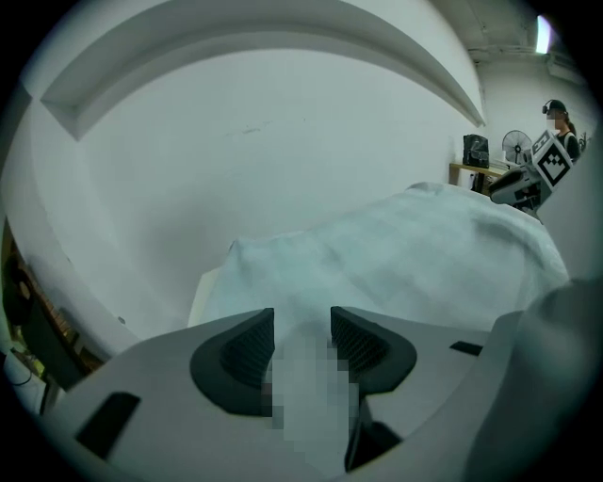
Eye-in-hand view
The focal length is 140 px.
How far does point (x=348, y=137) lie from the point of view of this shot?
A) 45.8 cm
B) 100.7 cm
A
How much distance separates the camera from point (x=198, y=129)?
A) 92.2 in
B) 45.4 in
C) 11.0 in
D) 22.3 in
C
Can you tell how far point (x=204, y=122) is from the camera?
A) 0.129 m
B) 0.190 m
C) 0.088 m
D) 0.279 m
D
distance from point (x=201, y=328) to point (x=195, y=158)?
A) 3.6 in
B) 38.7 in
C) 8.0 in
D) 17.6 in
D
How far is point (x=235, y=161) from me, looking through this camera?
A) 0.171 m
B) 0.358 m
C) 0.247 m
B
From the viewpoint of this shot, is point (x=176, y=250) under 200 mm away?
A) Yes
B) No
B
